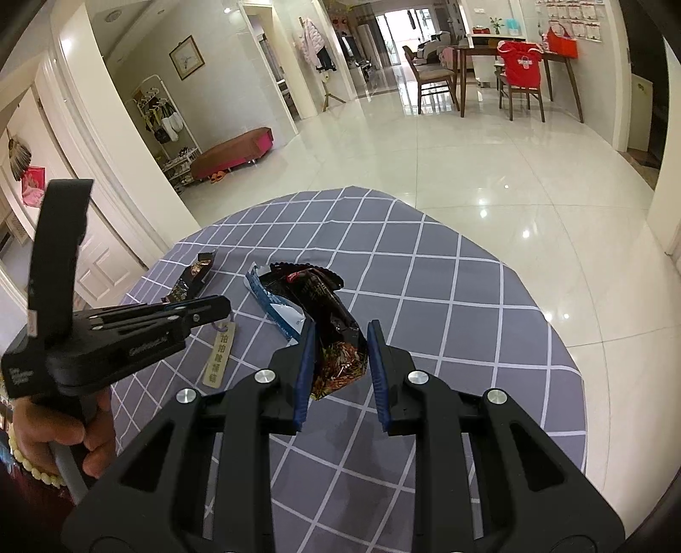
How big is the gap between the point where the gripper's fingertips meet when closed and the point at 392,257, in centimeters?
8.8

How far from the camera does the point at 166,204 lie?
1454mm

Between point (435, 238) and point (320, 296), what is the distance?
4.66 inches

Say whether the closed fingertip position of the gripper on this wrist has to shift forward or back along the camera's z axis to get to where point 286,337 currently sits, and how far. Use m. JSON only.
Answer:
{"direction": "forward", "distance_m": 0.052}

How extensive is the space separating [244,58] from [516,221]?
115.46 inches

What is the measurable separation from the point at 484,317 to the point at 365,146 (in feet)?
7.359

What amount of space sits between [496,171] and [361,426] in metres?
1.705

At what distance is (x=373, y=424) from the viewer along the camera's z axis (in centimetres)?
12.0

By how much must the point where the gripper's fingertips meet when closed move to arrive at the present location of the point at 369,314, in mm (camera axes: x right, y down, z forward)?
(17, -1, 41)

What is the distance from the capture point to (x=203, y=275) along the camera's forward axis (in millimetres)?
249

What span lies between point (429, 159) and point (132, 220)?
6.712 feet

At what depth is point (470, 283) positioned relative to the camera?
16.1 centimetres

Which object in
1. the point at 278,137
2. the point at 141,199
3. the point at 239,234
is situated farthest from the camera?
the point at 278,137

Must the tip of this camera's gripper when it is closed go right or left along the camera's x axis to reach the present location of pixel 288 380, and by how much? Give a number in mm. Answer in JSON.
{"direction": "left", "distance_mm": 19}

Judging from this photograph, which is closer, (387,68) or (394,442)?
(394,442)

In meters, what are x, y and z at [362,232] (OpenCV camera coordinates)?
(0.018, -0.025, 0.229)

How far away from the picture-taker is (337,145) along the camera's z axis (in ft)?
7.614

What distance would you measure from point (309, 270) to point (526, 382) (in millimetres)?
133

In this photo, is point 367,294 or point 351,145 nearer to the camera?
point 367,294

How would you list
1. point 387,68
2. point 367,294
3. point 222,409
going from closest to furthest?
point 222,409
point 367,294
point 387,68

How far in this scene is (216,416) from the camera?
0.062 m

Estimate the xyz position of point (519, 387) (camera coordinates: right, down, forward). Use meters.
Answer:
(0.095, 0.067, 0.104)

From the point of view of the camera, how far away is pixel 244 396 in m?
0.067

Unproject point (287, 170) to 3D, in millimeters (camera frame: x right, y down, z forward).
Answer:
(-498, -824, 2254)

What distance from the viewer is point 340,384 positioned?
10.8 centimetres

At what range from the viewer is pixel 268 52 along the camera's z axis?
257.3 centimetres

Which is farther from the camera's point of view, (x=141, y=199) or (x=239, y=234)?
(x=141, y=199)
